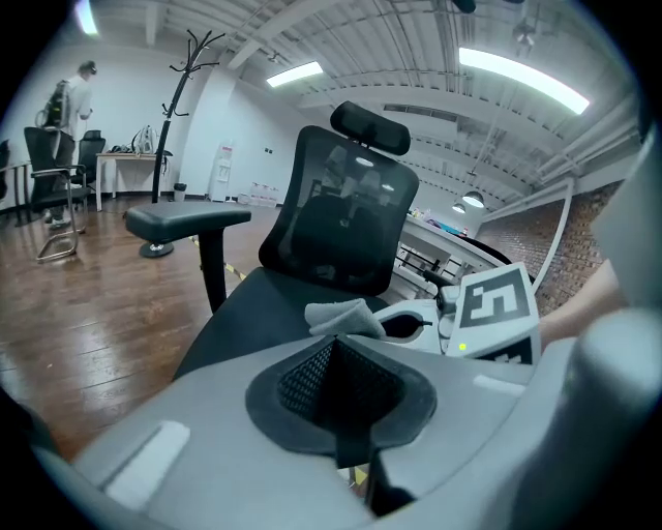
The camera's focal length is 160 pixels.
Query: which of the cloth near x=347, y=313 and the spot at pixel x=446, y=251 does the camera see from farther away
Result: From the camera's viewpoint, the farther of the cloth near x=347, y=313 and the spot at pixel x=446, y=251 is the spot at pixel x=446, y=251.
Query: which of the spot at pixel x=414, y=186 and the spot at pixel x=298, y=144 does the camera see from farther away
Result: From the camera's viewpoint, the farther of the spot at pixel x=414, y=186 and the spot at pixel x=298, y=144 is the spot at pixel x=414, y=186.
Query: which of the spot at pixel x=202, y=303 and the spot at pixel x=318, y=152 does the camera see from farther away
Result: From the camera's viewpoint, the farther of the spot at pixel x=202, y=303 and the spot at pixel x=318, y=152 is the spot at pixel x=202, y=303.
